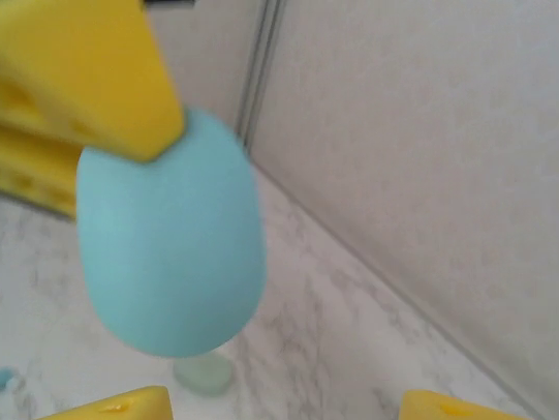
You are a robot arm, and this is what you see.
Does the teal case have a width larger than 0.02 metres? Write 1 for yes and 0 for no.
1

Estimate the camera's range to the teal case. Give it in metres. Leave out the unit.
0.086

